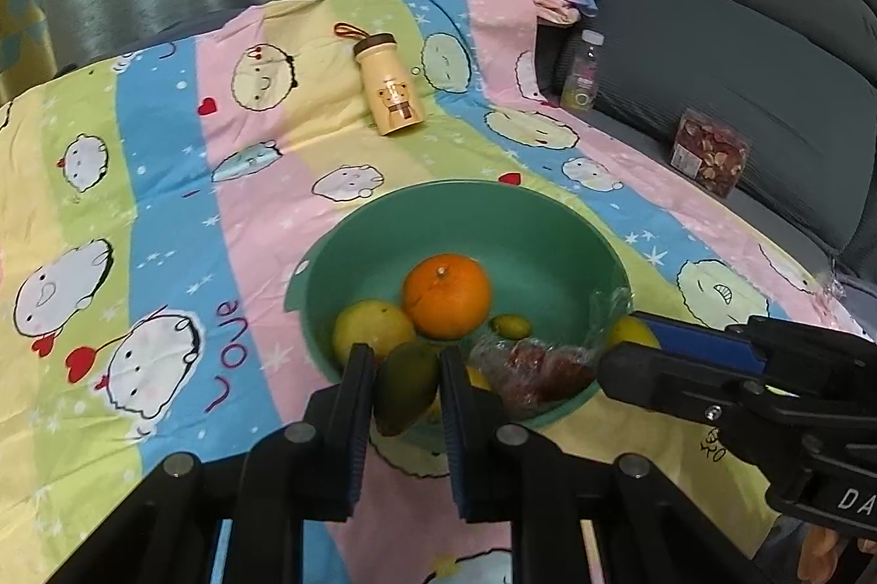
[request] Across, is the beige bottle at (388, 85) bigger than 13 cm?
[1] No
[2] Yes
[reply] [1] No
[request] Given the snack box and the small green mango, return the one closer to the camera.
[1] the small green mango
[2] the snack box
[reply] [1] the small green mango
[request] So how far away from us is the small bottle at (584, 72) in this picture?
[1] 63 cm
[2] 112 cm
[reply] [1] 63 cm
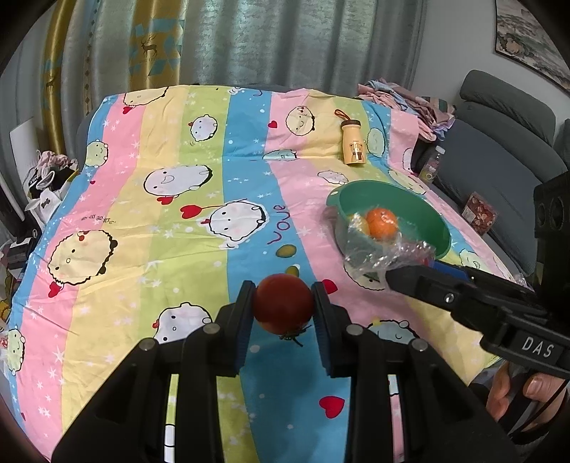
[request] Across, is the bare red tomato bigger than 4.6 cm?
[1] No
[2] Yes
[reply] [1] No
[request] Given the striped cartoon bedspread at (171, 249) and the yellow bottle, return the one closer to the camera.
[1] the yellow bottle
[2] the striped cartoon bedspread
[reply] [2] the striped cartoon bedspread
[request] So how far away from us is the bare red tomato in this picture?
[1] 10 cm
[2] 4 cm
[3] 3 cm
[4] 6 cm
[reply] [1] 10 cm
